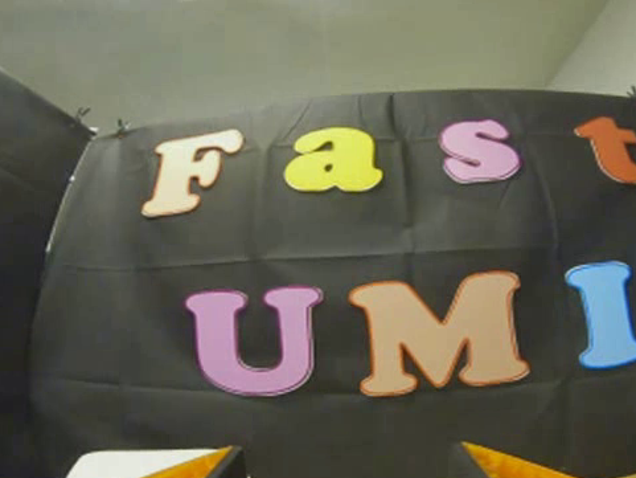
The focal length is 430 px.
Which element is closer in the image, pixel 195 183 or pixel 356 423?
pixel 356 423

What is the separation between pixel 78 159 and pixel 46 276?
16.81 inches

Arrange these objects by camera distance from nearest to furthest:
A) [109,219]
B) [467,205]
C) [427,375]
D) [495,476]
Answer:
1. [495,476]
2. [427,375]
3. [467,205]
4. [109,219]

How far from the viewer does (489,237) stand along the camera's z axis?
0.814m

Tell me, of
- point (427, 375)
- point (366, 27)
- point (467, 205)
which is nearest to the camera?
point (427, 375)

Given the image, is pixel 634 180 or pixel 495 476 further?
pixel 634 180

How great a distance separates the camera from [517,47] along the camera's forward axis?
2.170 metres

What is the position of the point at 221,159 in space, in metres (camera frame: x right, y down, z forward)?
(-0.262, -0.246, 1.092)

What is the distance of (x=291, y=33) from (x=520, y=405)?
94.10 inches

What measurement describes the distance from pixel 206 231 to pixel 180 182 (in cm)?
20.9

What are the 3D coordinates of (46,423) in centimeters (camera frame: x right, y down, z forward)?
(-70.1, 49.4, 78.9)

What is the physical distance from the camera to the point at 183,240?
980mm

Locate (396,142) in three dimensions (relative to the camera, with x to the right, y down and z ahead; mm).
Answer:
(190, -276, 1002)

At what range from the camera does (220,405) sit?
2.673 ft

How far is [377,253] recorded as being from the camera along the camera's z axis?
85.3cm

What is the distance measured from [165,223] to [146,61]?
190.4cm

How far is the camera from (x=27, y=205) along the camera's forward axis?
0.907 m

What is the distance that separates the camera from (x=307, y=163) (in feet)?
3.353

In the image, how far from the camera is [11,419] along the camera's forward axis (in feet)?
2.343

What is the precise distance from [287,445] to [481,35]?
2.580m

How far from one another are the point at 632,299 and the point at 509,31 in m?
2.164

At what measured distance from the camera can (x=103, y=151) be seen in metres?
1.174

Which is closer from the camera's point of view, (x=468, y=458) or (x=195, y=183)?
(x=468, y=458)
